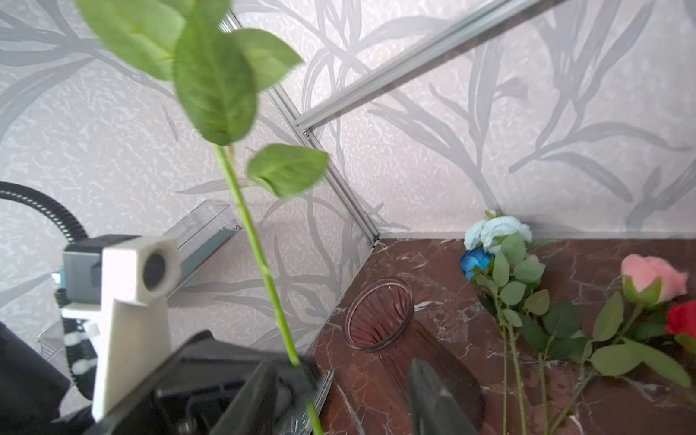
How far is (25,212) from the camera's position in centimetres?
47.6

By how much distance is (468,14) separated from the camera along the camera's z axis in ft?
1.30

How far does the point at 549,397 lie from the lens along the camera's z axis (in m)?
0.39

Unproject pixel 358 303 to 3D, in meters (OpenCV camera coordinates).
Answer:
(0.013, 0.107, 0.394)

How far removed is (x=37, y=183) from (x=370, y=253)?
0.72 m

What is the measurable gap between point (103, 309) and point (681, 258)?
636mm

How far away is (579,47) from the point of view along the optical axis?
1.251ft

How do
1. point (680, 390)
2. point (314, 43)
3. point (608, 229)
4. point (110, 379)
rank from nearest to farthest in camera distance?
1. point (110, 379)
2. point (680, 390)
3. point (608, 229)
4. point (314, 43)

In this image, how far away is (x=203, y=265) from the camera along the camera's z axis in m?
0.66

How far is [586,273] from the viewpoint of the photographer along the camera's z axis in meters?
0.47

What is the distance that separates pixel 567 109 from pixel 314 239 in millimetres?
615

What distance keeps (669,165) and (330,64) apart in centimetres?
57.7

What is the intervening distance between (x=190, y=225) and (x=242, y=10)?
0.47 meters

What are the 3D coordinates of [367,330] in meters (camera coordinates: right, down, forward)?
(0.024, 0.135, 0.379)

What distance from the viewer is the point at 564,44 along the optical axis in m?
0.39

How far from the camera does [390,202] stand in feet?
2.67

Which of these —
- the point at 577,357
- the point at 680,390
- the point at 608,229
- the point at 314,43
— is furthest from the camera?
the point at 314,43

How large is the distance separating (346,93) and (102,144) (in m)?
0.48

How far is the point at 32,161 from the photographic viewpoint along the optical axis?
48.2 centimetres

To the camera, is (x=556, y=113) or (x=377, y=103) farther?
(x=377, y=103)

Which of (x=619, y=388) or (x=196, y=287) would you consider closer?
(x=619, y=388)

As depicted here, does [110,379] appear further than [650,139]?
No

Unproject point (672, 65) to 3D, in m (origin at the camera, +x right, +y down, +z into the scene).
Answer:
(0.380, -0.167, 0.349)
